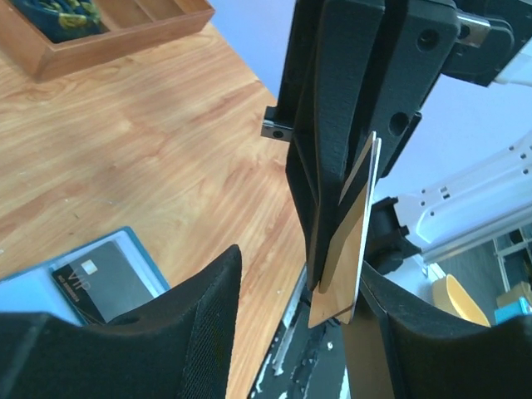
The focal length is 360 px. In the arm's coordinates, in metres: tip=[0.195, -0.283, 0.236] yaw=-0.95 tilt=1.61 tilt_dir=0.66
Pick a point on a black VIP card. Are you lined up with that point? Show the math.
Black VIP card: at (102, 287)
Where the gripper would land if it went straight down: (289, 247)
Gap right in the picture ≈ -0.022 m
Gap up in the picture ≈ 0.061 m, after correcting for the viewing angle (in raw pixels, the point is below the landing spot)
Picture right, in the arm's axes = (cos(yaw), sin(yaw)) = (cos(-0.95), sin(-0.95)) = (0.582, -0.813)
Picture up, in the arm's axes = (-sin(yaw), cos(yaw)) = (0.813, 0.582)
Move = gap right * picture right + gap up * picture up = -0.022 * (0.582, -0.813) + 0.061 * (0.813, 0.582) = (0.037, 0.053) m
Goal = tip + move = (0.195, -0.283) + (0.037, 0.053) = (0.232, -0.230) m
Distance to move = sqrt(0.037^2 + 0.053^2) = 0.065 m
Lined up (within 0.02 m)? 0.065 >= 0.02, so no
